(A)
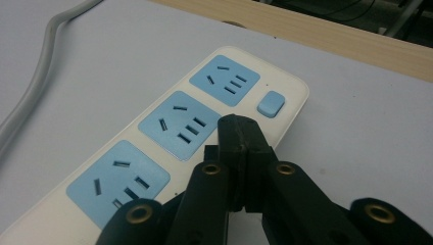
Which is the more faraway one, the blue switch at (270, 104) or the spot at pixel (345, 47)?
The spot at pixel (345, 47) is the farther one.

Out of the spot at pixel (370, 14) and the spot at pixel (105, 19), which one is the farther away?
The spot at pixel (370, 14).

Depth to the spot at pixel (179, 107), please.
Its depth is about 12.6cm.

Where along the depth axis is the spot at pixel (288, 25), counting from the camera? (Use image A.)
It's about 23.2cm away.

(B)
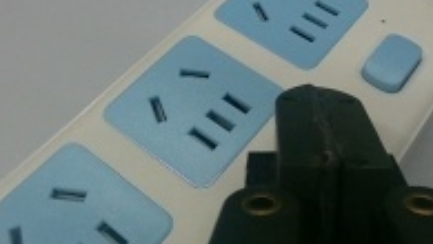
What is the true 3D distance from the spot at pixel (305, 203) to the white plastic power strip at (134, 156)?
It comes to 5.1cm.

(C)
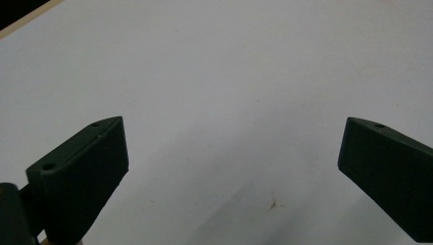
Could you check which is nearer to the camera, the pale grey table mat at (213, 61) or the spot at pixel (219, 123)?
The spot at pixel (219, 123) is in front.

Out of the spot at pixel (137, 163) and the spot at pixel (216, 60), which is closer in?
The spot at pixel (137, 163) is closest.

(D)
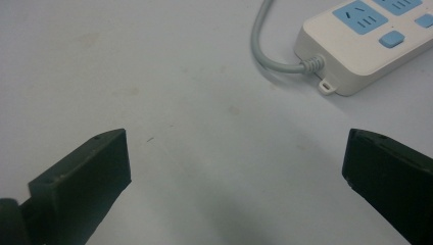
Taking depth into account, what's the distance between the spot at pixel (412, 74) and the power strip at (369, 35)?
Approximately 5.9cm.

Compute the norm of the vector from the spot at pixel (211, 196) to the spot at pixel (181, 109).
Close to 7.6cm.

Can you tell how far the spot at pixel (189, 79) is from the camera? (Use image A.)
The camera is 13.8cm from the spot at pixel (189, 79).

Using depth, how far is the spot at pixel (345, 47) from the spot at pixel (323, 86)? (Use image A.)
Around 7.0cm, point to point.

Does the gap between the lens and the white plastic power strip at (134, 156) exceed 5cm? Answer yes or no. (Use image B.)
yes

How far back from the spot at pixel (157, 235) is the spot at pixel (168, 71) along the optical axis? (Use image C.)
The gap is 6.6cm.

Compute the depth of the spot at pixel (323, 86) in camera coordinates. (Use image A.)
Its depth is about 18.1cm.

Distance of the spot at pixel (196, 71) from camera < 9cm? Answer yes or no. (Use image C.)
no

